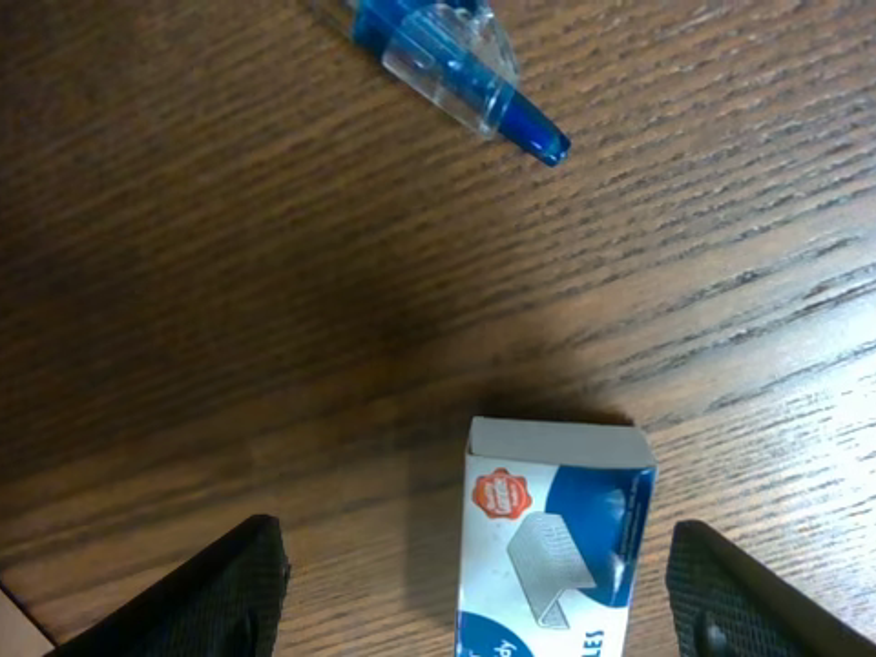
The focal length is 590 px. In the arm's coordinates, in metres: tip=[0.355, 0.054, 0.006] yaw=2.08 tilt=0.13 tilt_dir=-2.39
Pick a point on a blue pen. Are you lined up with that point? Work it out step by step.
Blue pen: at (437, 39)
Where the gripper would land: (477, 541)
Offset right in the image ≈ -0.006 m
Offset up in the image ≈ 0.075 m
Image right, in the arm's axes = (cos(yaw), sin(yaw)) = (cos(2.08), sin(2.08)) = (-0.487, 0.873)
Image up, in the arm's axes = (-sin(yaw), cos(yaw)) = (-0.873, -0.487)
Move = offset right * image right + offset up * image up = -0.006 * (-0.487, 0.873) + 0.075 * (-0.873, -0.487) = (-0.063, -0.042) m
Target = tip + move = (0.355, 0.054) + (-0.063, -0.042) = (0.292, 0.012) m
Length of the move = sqrt((-0.063)^2 + (-0.042)^2) = 0.076 m
Lined up (within 0.02 m)? 0.076 >= 0.02, so no
